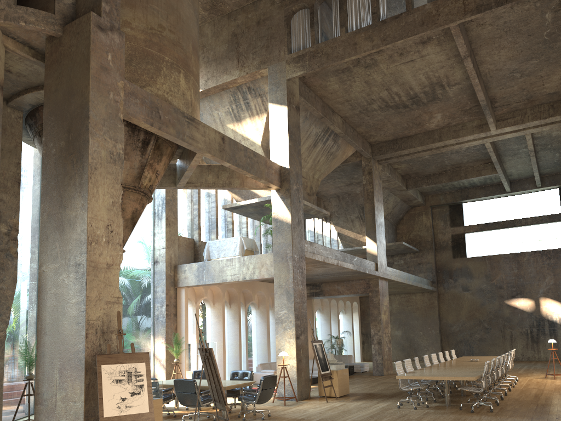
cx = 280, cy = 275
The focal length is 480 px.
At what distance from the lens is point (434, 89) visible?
15.4m

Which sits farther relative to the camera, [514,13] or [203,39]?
[203,39]

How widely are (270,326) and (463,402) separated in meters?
10.3

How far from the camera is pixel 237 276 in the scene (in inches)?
559

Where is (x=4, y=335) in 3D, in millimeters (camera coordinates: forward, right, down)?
(9308, -5333, 1151)

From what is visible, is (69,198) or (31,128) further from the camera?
(31,128)

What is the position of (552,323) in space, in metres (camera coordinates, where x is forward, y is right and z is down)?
(24.19, 13.67, 2.41)

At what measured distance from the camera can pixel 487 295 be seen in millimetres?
25842

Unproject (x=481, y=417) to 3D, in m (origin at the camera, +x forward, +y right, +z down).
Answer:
(9.31, 3.89, 2.75)

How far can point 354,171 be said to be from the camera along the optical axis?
21.5m

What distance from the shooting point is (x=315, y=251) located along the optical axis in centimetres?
1463

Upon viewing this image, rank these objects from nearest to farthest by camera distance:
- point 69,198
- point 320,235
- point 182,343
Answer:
point 69,198 → point 182,343 → point 320,235

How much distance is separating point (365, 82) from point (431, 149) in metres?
5.61

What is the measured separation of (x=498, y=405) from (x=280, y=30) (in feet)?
37.4

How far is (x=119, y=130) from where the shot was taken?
7.27m

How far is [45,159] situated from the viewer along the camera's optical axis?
728cm

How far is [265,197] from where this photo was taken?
52.5 ft

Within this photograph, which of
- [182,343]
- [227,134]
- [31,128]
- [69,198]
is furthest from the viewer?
[227,134]

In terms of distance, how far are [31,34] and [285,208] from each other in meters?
7.17

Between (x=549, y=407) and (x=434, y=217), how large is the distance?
734 inches

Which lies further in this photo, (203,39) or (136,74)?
(203,39)

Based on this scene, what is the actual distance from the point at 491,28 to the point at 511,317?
1675 centimetres

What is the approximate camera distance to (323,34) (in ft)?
55.7
